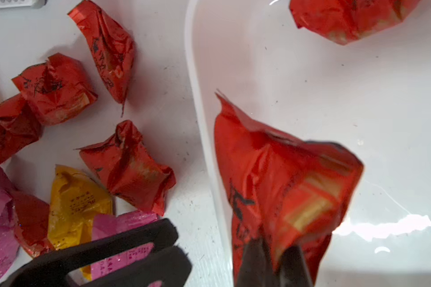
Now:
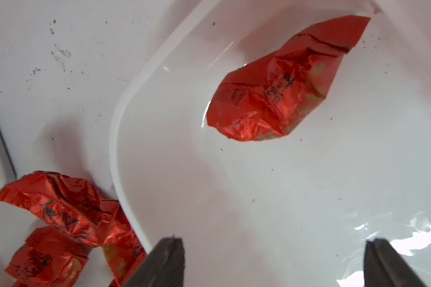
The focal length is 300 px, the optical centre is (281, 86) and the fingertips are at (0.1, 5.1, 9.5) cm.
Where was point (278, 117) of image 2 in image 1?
[355, 22]
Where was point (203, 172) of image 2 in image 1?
[242, 59]
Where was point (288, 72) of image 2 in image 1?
out of view
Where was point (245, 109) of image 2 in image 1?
[331, 4]
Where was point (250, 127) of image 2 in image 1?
[327, 20]
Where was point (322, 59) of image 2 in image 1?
out of view
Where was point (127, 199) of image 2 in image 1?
[193, 53]
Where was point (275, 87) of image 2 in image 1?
out of view
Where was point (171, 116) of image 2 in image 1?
out of view
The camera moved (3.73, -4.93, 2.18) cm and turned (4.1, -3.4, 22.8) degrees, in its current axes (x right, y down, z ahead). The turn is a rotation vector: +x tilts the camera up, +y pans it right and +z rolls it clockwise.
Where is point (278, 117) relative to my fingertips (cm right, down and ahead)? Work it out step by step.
Same point in image 1: (355, 22)
Lens distortion: small
With the camera's turn undone = (355, 22) rotated by (-4.1, 3.4, -22.8) degrees = (346, 16)
Disparity in y = 16 − 117 = -101 px
Pixels from centre = 16 − 86 = -70 px
Depth = (focal length × move down − pixels from centre × move ahead) / disparity = (300 × (-4.93) − (-70) × 2.18) / (-101) = (-1479 − (-152.6)) / (-101) = -1326.4 / (-101) = 13.1 cm
Right of the camera = (x − centre x) × depth / focal length = (278 − 281) × 13.1 / 300 = -0.1 cm
Down from the camera = (y − centre y) × depth / focal length = (117 − 86) × 13.1 / 300 = 1.4 cm
From the fingertips = (right, down, depth) − fingertips = (-0.1, 1.4, 13.1) − (0.1, 5.1, 9.5) = (-0.2, -3.7, 3.6) cm
Between the fingers? no
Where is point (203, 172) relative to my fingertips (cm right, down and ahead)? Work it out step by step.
Same point in image 1: (242, 59)
Lens distortion: small, but non-square pixels can throw off triangulation
Depth ≈ 21.7 cm
Right of the camera ≈ -5.7 cm
Down from the camera ≈ 5.8 cm
From the fingertips = (right, down, depth) − fingertips = (-5.7, 5.8, 21.7) − (0.1, 5.1, 9.5) = (-5.8, 0.7, 12.2) cm
Between the fingers? no
